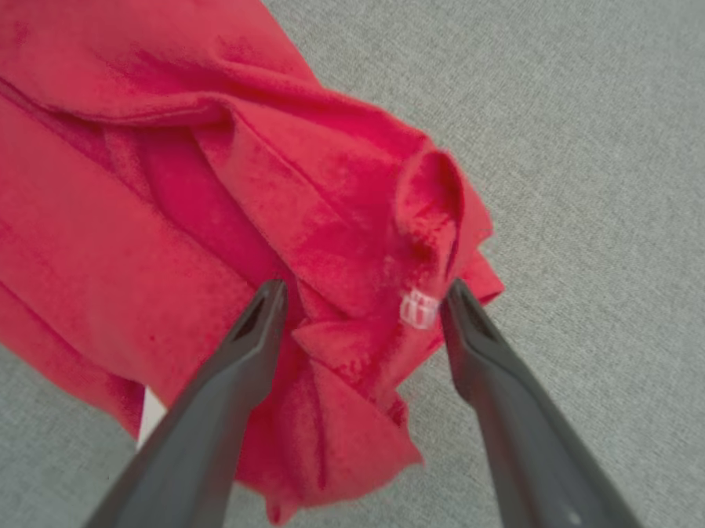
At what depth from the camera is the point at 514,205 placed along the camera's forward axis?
15.8 cm

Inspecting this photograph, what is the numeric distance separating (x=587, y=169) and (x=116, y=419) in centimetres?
20.3

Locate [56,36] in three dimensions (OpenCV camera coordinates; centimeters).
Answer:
(-8.9, -6.9, 11.2)

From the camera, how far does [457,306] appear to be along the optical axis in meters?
0.093

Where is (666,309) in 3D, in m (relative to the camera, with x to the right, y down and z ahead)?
(0.136, 0.020, 0.167)

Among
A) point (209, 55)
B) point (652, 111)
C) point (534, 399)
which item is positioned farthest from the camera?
point (652, 111)

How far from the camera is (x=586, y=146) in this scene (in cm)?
17.3

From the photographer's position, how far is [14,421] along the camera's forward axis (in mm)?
113

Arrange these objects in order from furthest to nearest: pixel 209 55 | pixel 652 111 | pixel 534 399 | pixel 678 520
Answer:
pixel 652 111
pixel 678 520
pixel 209 55
pixel 534 399

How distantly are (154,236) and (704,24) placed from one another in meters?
0.325

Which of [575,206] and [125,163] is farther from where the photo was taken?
[575,206]

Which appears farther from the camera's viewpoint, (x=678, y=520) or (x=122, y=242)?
(x=678, y=520)

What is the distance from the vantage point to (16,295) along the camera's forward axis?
0.368 feet

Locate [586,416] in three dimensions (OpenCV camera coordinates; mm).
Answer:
(90, 59, 149)

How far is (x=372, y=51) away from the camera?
6.17 inches

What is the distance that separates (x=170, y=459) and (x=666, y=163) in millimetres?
233

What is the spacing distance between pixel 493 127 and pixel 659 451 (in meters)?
0.148

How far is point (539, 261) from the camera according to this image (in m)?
0.156

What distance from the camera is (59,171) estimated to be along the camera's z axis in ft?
0.366

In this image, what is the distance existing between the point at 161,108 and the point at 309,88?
42 mm

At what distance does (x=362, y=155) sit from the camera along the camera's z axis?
11.3 centimetres

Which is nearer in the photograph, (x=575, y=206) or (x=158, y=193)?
(x=158, y=193)
